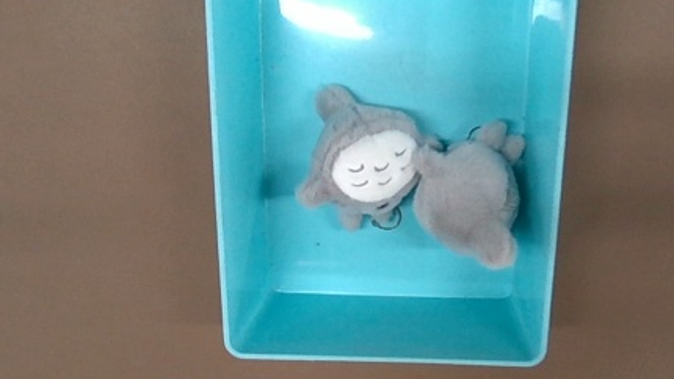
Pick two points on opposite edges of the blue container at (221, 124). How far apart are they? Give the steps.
Actual size ≈ 24.2 cm
Edge pixels: (212, 130), (564, 136)
Size in pixels = √((564 - 212)² + (136 - 130)²) = 352 px
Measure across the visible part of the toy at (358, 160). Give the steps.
Actual size ≈ 8.1 cm
Edge pixels: (313, 150), (417, 173)
Size in pixels = √((417 - 313)² + (173 - 150)²) = 107 px
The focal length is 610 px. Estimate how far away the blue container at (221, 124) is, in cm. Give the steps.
Distance = focal length × actual size / size in pixels = 610 × 24.2 / 352 = 41.9 cm
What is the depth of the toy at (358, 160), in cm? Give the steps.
Distance = focal length × actual size / size in pixels = 610 × 8.1 / 107 = 46.2 cm
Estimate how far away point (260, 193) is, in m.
0.52
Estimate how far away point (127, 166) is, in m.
0.52
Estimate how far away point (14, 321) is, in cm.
56.0
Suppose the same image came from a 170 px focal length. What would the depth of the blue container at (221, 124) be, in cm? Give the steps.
Distance = focal length × actual size / size in pixels = 170 × 24.2 / 352 = 11.7 cm
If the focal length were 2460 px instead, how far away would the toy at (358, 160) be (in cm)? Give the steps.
Distance = focal length × actual size / size in pixels = 2460 × 8.1 / 107 = 186.2 cm
